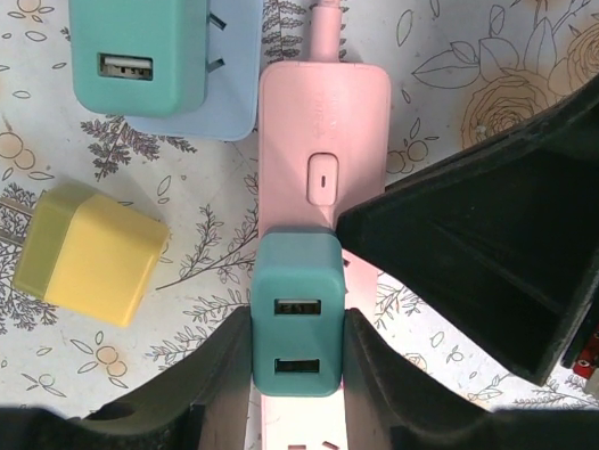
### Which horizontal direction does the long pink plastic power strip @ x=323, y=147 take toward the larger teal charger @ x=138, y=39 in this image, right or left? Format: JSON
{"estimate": "left"}

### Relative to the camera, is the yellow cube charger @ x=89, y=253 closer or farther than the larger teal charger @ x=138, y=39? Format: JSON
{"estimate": "farther"}

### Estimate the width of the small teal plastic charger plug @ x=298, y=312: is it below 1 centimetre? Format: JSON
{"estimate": false}

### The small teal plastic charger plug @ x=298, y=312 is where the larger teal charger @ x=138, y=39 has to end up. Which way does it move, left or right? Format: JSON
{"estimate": "right"}

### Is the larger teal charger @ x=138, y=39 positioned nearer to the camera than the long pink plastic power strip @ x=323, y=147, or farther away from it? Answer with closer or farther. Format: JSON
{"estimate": "closer"}

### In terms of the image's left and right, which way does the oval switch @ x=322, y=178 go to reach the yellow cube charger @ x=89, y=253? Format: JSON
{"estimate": "left"}

